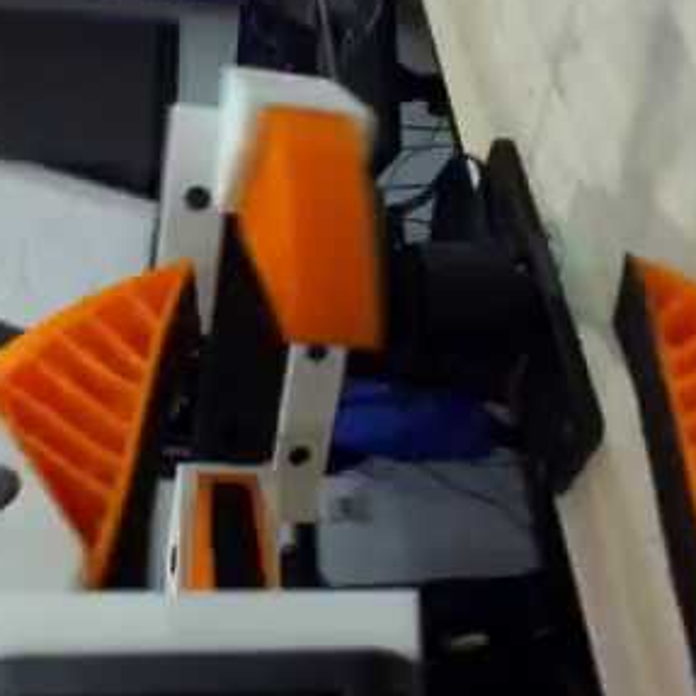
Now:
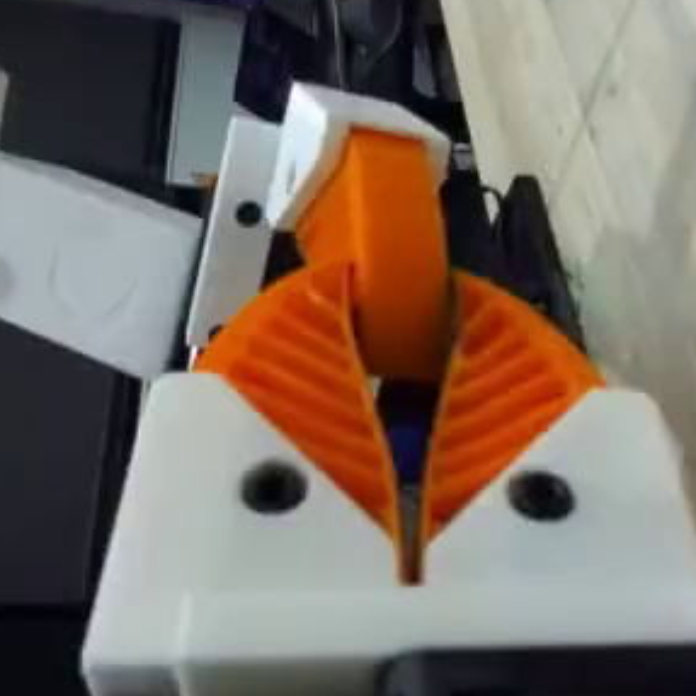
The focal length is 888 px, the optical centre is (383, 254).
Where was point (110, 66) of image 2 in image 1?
[113, 71]
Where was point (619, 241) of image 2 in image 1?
[591, 195]
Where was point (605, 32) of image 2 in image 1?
out of view
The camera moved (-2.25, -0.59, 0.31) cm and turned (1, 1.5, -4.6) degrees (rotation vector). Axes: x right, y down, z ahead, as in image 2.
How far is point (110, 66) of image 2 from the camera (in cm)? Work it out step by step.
Same point in image 1: (113, 71)
Lens distortion: small
Without the rotation = (113, 71) rotated by (-1, -1.5, 4.6) degrees = (104, 64)
Disparity in x = 104 − 110 = -6 px, too small to triangulate
Depth by eye ≈ 321.0 cm
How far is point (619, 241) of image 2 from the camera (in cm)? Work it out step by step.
Same point in image 1: (591, 195)
Lens distortion: small
Without the rotation = (591, 195) rotated by (-1, -1.5, 4.6) degrees = (570, 227)
Disparity in x = 570 − 619 = -49 px
Pixels from centre = 570 − 383 = 187 px
Depth = (focal length × move right − pixels from centre × move ahead) / disparity = (888 × (-2.25) − 187 × 0.31) / (-49) = (-1998 − 57.97) / (-49) = -2055.97 / (-49) = 42.0 cm
